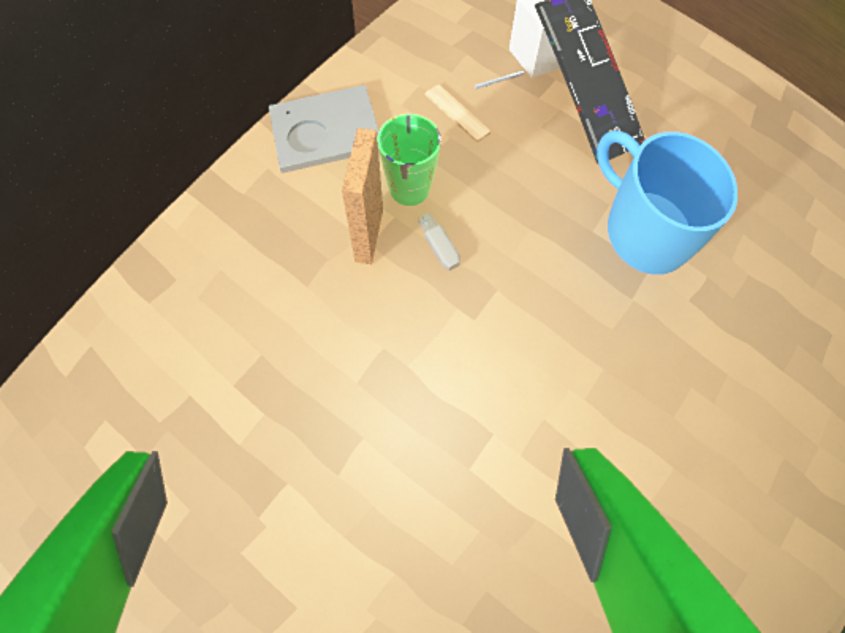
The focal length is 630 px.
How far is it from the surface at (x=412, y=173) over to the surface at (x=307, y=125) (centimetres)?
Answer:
Approximately 14.6 cm.
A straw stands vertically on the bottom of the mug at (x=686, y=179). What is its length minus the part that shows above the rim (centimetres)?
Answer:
Approximately 8.5 cm.
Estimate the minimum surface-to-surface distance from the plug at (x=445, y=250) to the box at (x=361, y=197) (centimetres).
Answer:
Approximately 3.2 cm.
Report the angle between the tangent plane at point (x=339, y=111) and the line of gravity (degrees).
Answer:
Approximately 90 deg.
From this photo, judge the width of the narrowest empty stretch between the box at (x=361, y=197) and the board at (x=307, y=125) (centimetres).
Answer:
Approximately 5.5 cm.
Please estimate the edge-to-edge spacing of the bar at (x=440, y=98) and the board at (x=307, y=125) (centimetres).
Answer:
Approximately 5.4 cm.
